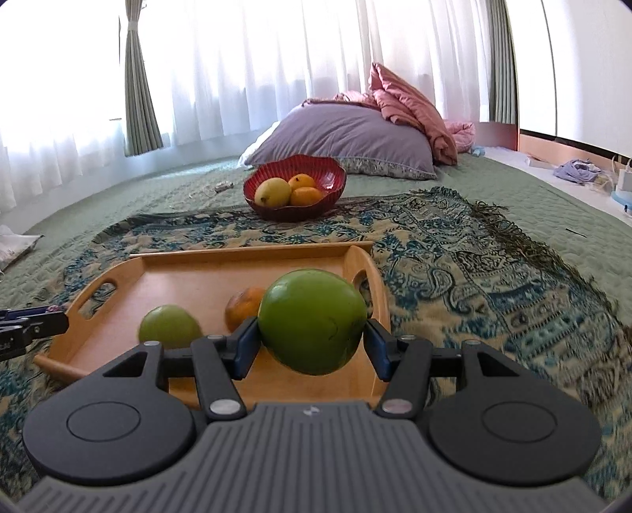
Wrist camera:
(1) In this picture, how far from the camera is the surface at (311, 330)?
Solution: about 118 mm
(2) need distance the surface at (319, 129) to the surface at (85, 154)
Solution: about 1228 mm
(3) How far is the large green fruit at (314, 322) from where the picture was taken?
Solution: about 118 mm
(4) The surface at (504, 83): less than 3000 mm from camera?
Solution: yes
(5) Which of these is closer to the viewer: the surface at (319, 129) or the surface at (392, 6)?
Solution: the surface at (319, 129)
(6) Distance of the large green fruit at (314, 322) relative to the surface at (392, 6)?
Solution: about 1820 mm
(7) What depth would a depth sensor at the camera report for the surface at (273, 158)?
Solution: about 1019 mm
